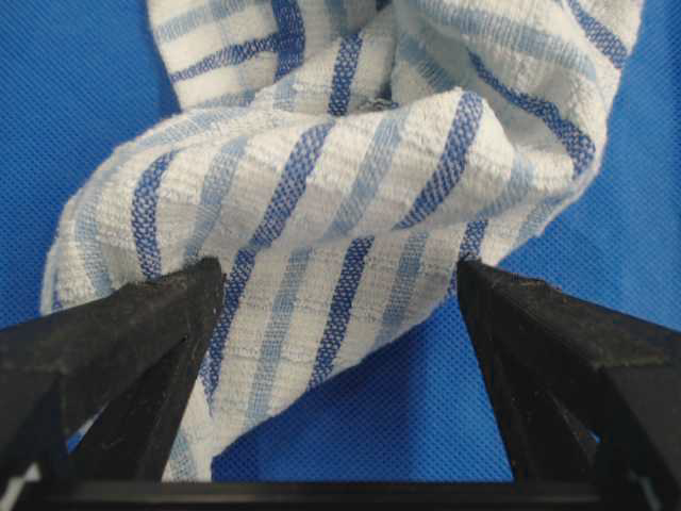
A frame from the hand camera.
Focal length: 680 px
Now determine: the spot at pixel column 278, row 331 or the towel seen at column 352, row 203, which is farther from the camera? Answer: spot at pixel column 278, row 331
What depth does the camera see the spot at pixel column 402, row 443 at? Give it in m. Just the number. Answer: 0.180
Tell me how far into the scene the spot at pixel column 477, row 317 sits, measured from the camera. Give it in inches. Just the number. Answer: 5.8
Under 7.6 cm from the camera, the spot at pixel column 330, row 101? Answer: No
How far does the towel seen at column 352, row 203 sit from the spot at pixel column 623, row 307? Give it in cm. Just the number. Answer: 9.1
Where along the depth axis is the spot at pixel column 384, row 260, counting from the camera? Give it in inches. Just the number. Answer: 6.3
